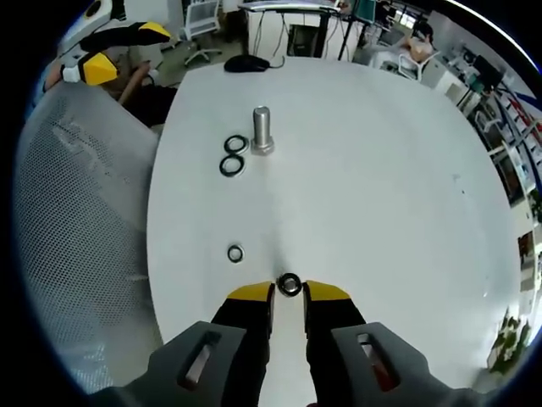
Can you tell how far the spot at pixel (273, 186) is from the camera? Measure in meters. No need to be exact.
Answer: 0.22 meters.
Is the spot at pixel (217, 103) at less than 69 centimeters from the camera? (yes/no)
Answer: Yes.
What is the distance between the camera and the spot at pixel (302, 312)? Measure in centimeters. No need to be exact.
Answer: 17 centimeters.
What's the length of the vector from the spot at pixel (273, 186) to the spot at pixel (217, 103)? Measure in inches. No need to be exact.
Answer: 8 inches.
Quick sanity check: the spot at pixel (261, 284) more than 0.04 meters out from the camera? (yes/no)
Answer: Yes.
